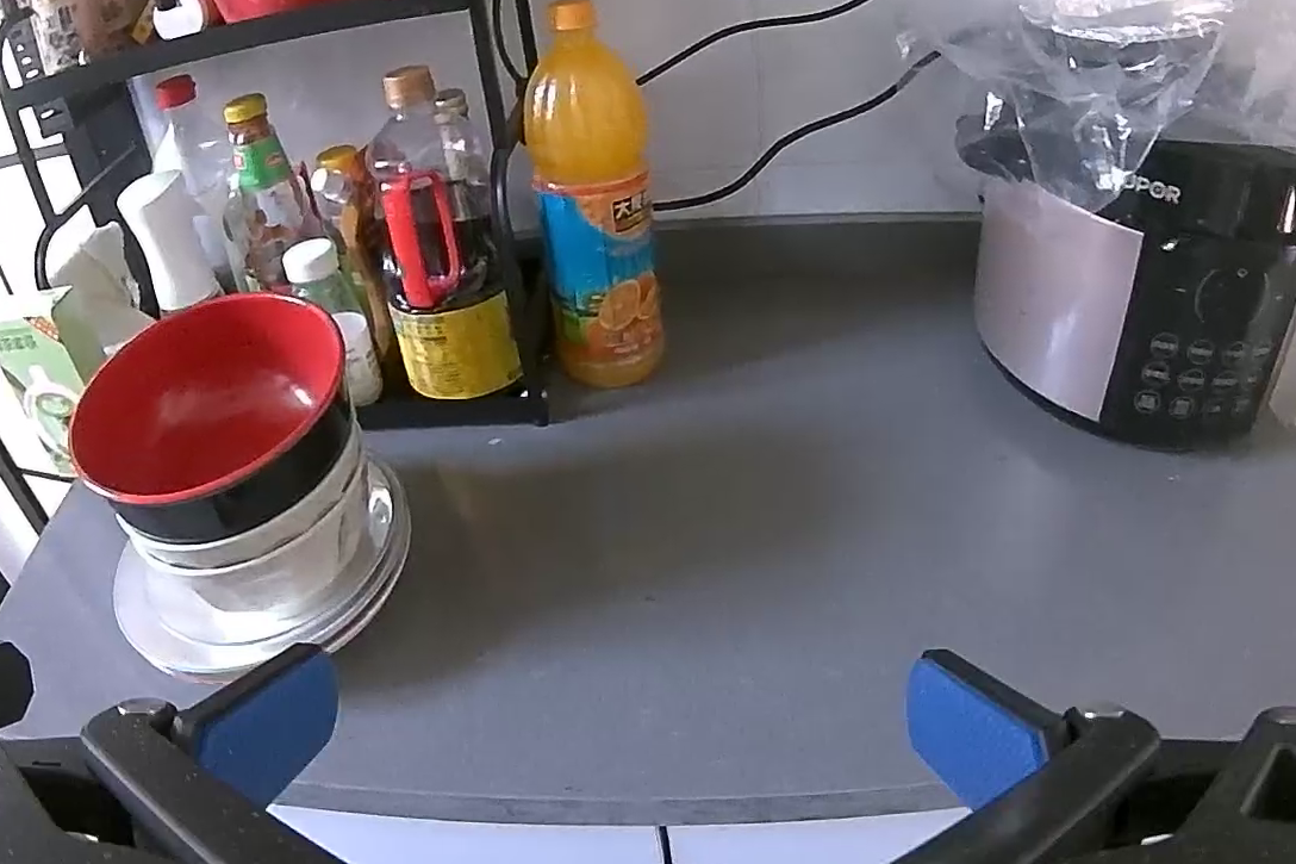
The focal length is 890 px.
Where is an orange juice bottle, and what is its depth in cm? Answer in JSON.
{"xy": [584, 107], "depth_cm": 54.4}
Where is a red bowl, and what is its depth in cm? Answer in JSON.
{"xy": [213, 420], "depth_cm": 49.1}
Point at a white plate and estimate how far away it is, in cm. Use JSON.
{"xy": [346, 608], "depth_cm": 47.6}
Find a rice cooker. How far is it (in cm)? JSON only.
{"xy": [1146, 317], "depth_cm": 47.7}
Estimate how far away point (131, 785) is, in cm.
6.8
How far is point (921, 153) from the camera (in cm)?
72.6
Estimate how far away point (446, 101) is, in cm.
57.7
